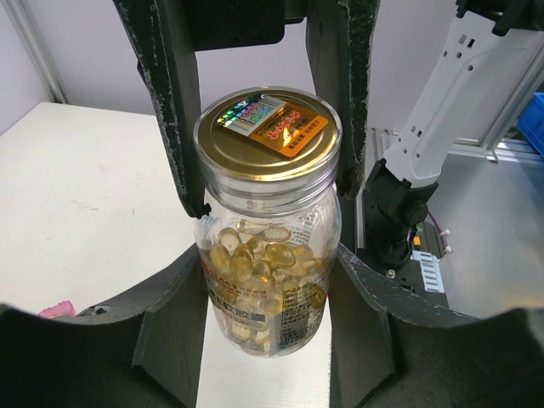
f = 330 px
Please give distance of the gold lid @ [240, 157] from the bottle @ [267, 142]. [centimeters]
0.8
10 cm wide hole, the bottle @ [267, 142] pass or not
Yes
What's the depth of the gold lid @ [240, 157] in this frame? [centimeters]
8.3
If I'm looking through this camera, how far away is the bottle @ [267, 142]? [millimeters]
84
